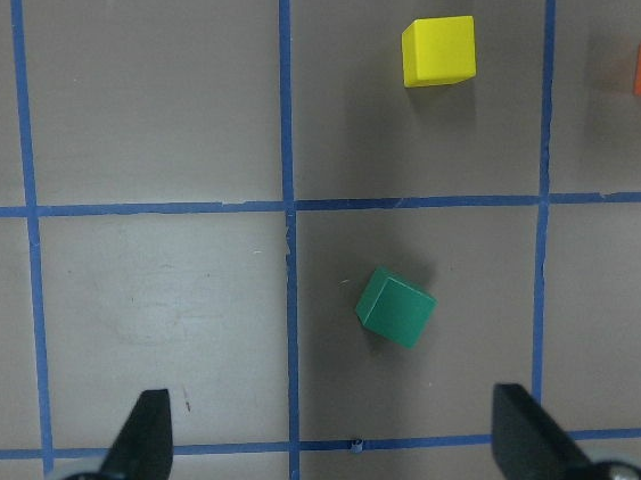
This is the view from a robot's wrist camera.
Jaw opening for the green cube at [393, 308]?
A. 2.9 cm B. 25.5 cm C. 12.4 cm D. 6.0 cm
D

